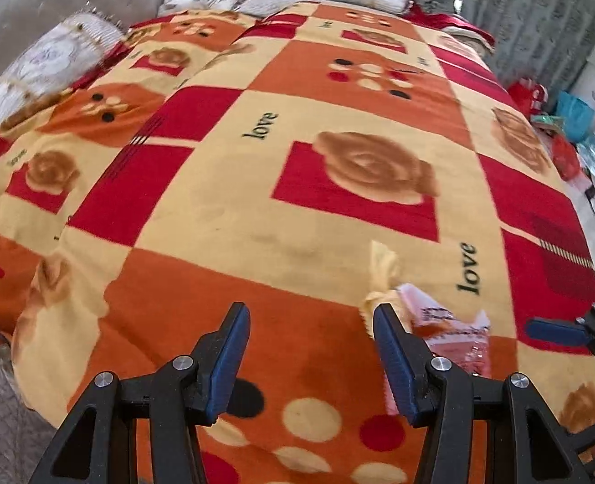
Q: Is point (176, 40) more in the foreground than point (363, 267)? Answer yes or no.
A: No.
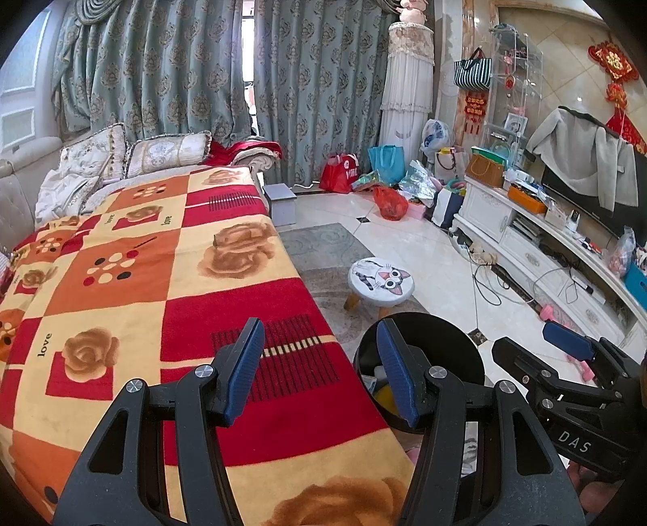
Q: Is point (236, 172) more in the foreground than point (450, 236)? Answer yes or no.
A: Yes.
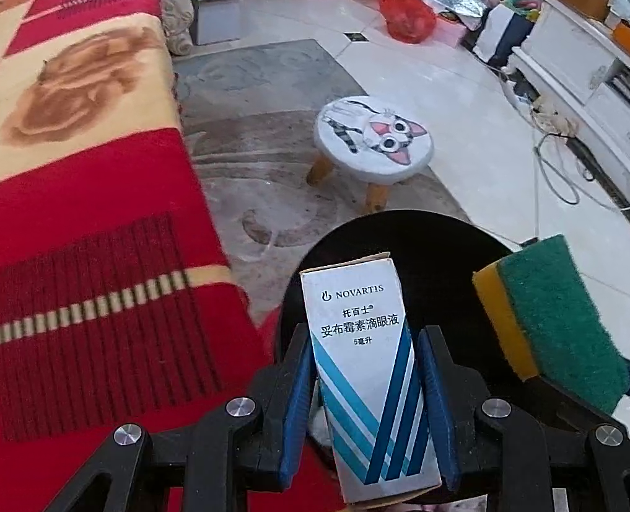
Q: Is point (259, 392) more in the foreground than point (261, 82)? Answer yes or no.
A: Yes.
